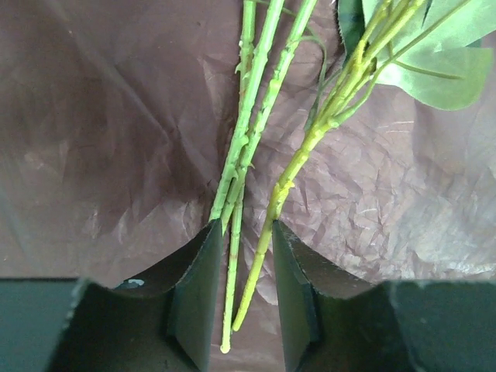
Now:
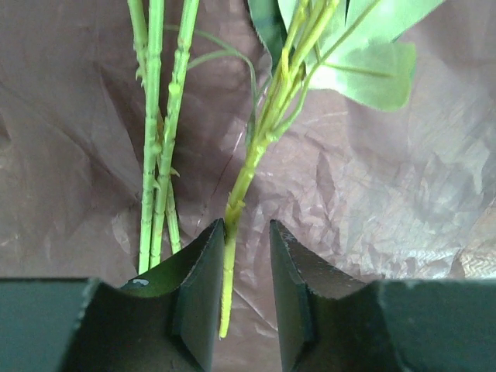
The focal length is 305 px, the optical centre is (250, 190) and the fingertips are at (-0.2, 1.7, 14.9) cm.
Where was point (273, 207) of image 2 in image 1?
[331, 207]
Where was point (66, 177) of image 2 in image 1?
[148, 160]
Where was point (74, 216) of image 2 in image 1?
[149, 199]
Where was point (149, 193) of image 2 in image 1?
[226, 182]
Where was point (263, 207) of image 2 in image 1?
[323, 206]
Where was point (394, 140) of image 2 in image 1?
[453, 152]
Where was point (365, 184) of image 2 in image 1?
[420, 192]
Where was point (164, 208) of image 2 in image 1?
[236, 199]
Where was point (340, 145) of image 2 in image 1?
[404, 152]
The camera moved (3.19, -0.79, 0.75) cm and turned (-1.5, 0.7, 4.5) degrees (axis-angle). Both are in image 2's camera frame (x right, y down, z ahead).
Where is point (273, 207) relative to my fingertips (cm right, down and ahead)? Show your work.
Match in image 1: (331, 207)
Lens distortion: small
With the camera's turn undone = (331, 207) rotated by (1.5, -0.7, -4.5) degrees = (328, 193)
Shift in x = 328 - 273 = 55 px
Pixels from centre = 328 - 250 = 78 px
Depth = (focal length * move right - pixels from centre * move ahead) / shift = (305 * 3.19 - 78 * 0.75) / 55 = (972.95 - 58.5) / 55 = 914.45 / 55 = 16.6 cm
Right of the camera = (x - centre x) * depth / focal length = (273 - 250) * 16.6 / 305 = 1.3 cm
Down from the camera = (y - centre y) * depth / focal length = (207 - 190) * 16.6 / 305 = 0.9 cm
Offset = (right, down, depth) - fingertips = (1.3, 0.9, 16.6) - (-0.2, 1.7, 14.9) = (1.5, -0.8, 1.7) cm
Between the fingers? no
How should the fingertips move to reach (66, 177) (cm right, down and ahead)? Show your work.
Match in image 1: (148, 160)
Lens distortion: small
With the camera's turn undone = (148, 160) rotated by (1.5, -0.7, -4.5) degrees = (141, 160)
Shift in x = 141 - 66 = 75 px
Pixels from centre = 141 - 250 = -109 px
Depth = (focal length * move right - pixels from centre * move ahead) / shift = (305 * 3.19 - (-109) * 0.75) / 75 = (972.95 - (-81.75)) / 75 = 1054.7 / 75 = 14.1 cm
Right of the camera = (x - centre x) * depth / focal length = (66 - 250) * 14.1 / 305 = -8.5 cm
Down from the camera = (y - centre y) * depth / focal length = (177 - 190) * 14.1 / 305 = -0.6 cm
Offset = (right, down, depth) - fingertips = (-8.5, -0.6, 14.1) - (-0.2, 1.7, 14.9) = (-8.3, -2.3, -0.8) cm
Between the fingers? no
